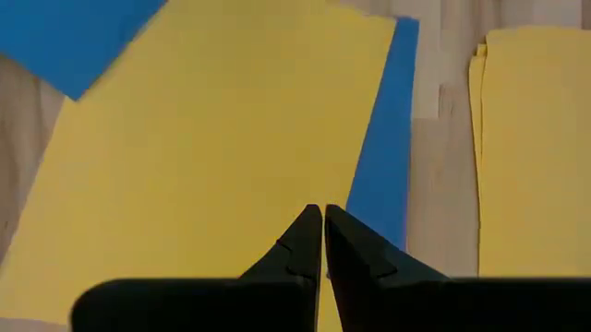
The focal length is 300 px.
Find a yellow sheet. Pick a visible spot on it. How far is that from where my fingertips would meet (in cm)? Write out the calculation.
Where the fingertips would meet: at (325, 221), depth ≈ 11.0 cm
Yellow sheet: at (208, 139), depth ≈ 23.9 cm
Forward = object depth - fingertip depth = 23.9 - 11.0 = 12.9 cm
Right of the fingertips ≈ -8.2 cm
Down from the fingertips ≈ -4.3 cm
Total distance = sqrt(forward^2 + right^2 + down^2) = sqrt(12.9^2 + (-8.2)^2 + (-4.3)^2) = 15.9 cm
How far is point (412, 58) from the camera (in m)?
0.25
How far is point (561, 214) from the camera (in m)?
0.26
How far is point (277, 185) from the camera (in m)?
0.24
